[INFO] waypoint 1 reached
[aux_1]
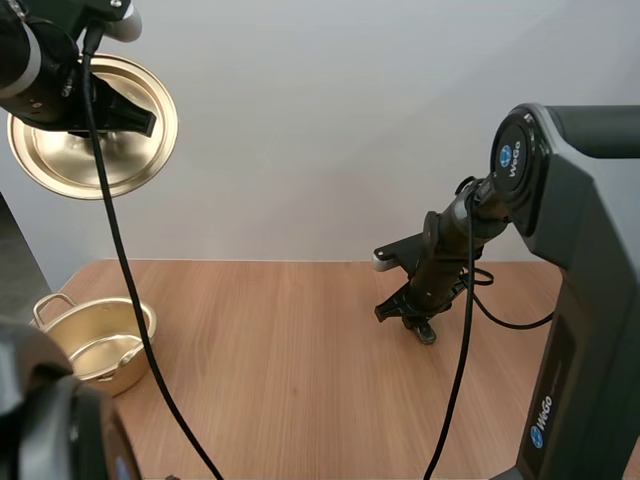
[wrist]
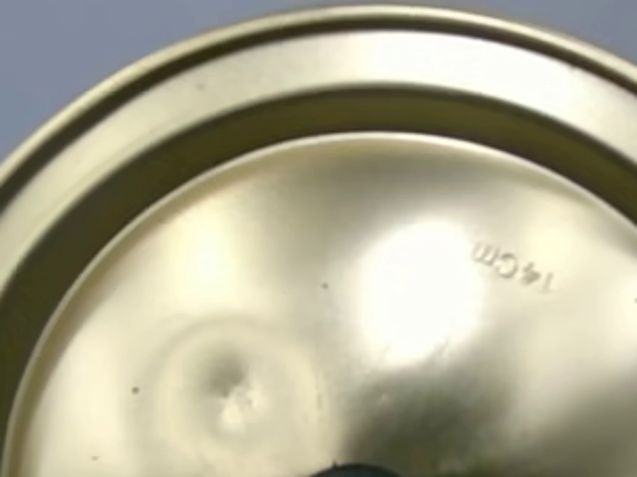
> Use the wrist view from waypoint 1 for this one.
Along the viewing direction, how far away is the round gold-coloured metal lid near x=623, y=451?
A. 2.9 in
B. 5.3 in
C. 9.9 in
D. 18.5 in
B
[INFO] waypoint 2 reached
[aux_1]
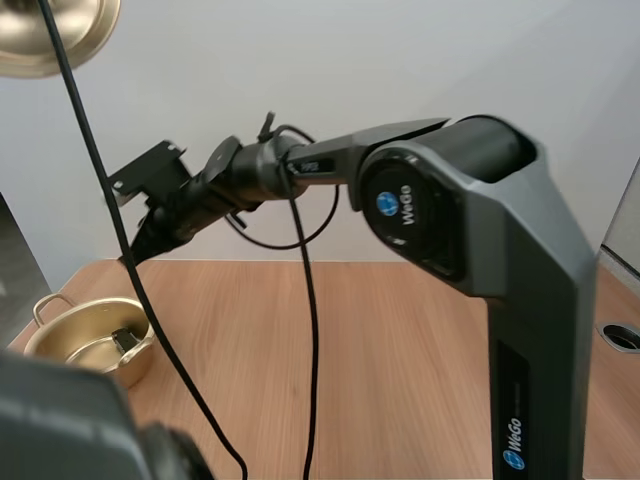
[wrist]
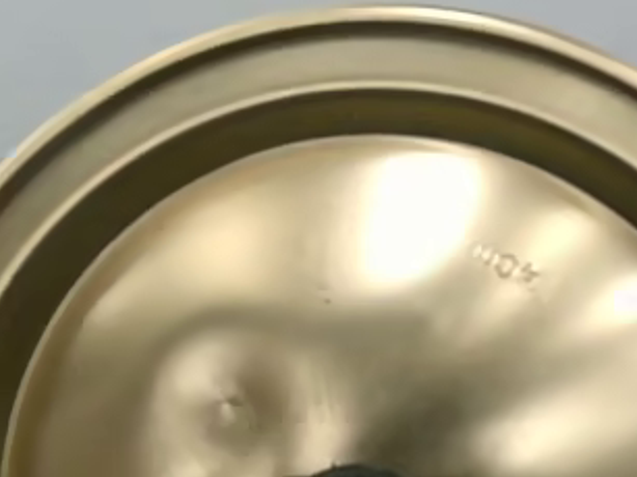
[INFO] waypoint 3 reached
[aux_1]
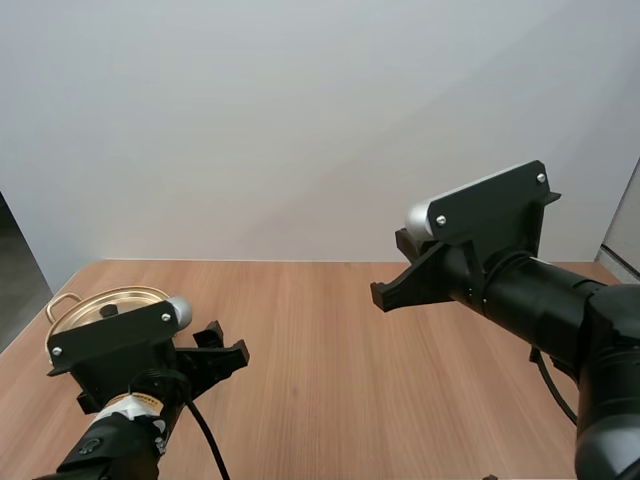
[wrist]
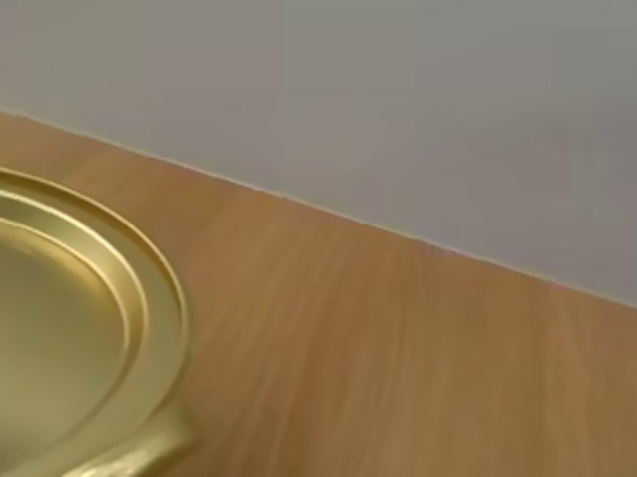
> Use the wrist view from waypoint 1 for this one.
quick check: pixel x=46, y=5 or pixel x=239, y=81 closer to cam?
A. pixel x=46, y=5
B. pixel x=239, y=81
B
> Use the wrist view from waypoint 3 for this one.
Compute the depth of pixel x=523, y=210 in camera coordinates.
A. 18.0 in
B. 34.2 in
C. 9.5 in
A
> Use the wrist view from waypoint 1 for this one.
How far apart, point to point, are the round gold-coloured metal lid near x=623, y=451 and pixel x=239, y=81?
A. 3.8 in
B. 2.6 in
A
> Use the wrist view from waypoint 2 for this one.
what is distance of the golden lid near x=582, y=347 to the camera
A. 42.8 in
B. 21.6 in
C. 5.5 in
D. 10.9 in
C
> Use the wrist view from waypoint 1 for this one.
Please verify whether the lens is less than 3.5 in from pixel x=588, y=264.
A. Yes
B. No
B
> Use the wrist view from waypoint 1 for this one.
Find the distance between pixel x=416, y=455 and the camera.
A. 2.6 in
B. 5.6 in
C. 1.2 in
B
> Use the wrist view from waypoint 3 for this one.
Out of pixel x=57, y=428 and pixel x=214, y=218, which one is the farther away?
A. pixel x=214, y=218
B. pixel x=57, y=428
A
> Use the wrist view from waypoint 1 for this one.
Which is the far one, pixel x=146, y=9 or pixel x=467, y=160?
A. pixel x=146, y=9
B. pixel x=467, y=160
A
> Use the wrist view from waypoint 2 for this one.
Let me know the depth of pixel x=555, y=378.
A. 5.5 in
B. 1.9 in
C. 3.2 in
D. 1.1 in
A
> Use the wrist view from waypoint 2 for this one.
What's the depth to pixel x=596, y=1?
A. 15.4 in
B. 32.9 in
A
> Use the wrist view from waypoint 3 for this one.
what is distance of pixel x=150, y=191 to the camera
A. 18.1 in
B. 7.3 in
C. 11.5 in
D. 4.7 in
A
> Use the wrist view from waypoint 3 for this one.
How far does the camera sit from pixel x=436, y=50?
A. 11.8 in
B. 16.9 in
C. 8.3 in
B
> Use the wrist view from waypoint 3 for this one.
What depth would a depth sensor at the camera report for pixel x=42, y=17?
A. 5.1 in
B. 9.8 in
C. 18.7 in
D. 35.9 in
C
